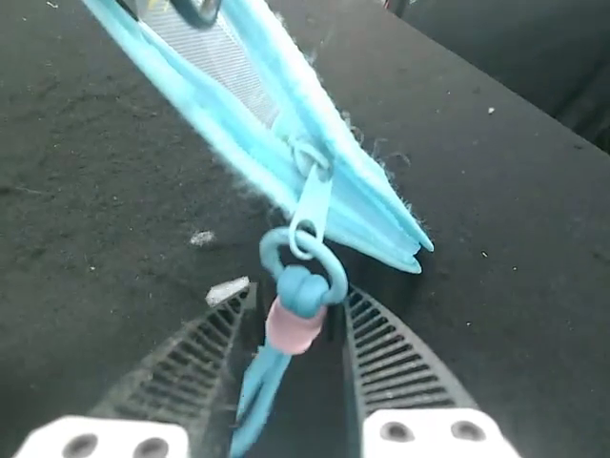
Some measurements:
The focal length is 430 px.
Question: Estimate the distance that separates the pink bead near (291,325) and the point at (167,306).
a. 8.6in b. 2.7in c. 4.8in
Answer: c.

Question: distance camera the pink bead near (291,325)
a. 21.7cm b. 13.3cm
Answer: b.

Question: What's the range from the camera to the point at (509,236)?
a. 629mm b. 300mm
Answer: b.

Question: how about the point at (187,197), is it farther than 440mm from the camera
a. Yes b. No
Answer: b.

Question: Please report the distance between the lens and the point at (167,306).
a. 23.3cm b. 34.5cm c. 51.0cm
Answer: a.

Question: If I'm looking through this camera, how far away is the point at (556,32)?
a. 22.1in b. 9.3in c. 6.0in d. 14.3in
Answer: a.

